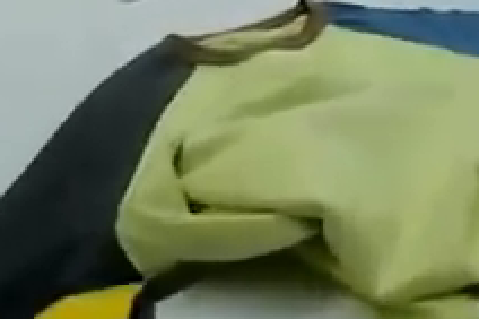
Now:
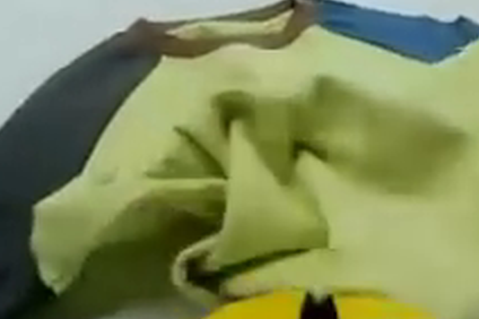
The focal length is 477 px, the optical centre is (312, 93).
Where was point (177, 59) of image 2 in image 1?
[212, 67]
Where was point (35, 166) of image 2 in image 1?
[91, 166]
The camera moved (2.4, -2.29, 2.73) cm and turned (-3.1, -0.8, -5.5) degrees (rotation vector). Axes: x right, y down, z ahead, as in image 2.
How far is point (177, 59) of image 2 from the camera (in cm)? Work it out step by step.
Same point in image 1: (212, 67)
Lens distortion: small
Corrected for the turn = (212, 67) rotated by (3.1, 0.8, 5.5) degrees = (223, 32)
Parallax in x = 223 − 177 = 46 px
Pixels from centre = 223 − 312 = -89 px
Depth = (focal length × move right − pixels from centre × move ahead) / parallax = (477 × 2.4 − (-89) × 2.73) / 46 = (1144.8 − (-242.97)) / 46 = 1387.77 / 46 = 30.2 cm
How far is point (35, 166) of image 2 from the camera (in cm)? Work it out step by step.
Same point in image 1: (91, 166)
Lens distortion: too large to triangulate
Estimated depth ≈ 22.0 cm
